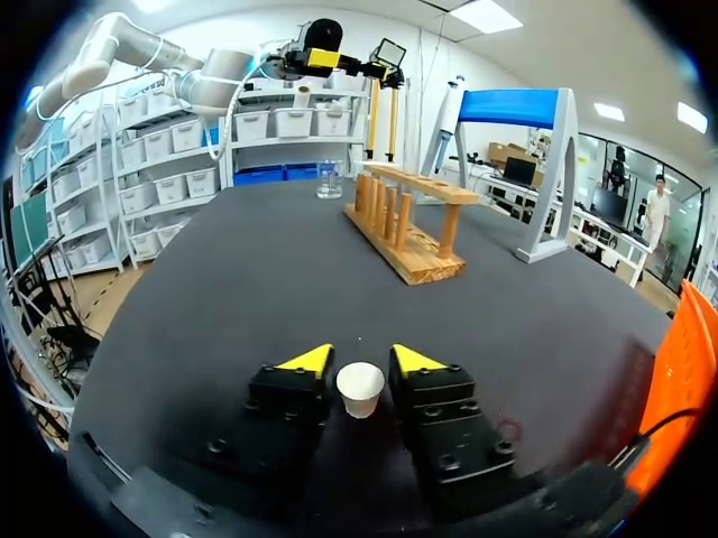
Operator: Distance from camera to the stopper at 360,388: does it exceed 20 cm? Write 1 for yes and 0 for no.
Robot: 0
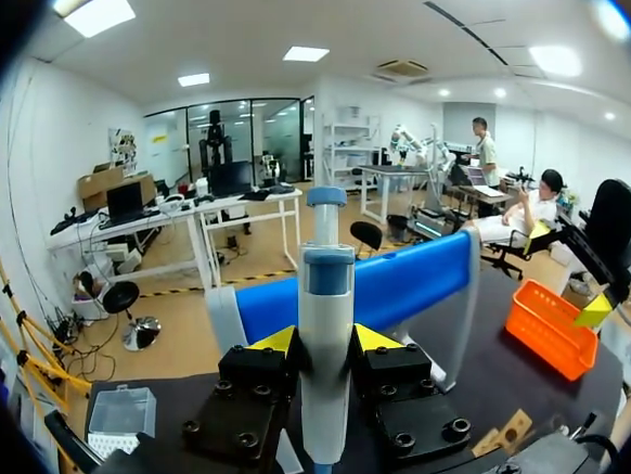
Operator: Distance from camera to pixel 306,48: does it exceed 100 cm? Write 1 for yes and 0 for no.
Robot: 1
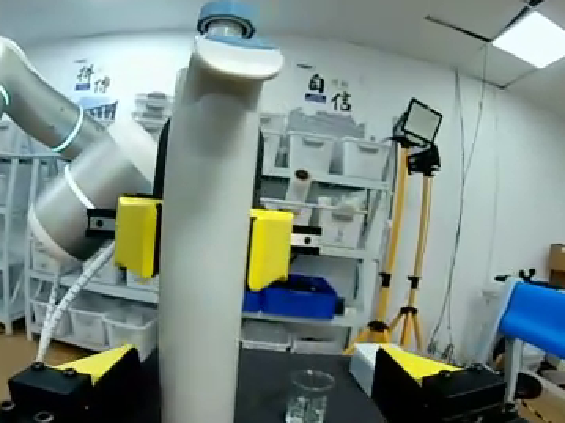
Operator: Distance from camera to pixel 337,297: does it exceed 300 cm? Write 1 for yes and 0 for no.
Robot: 0
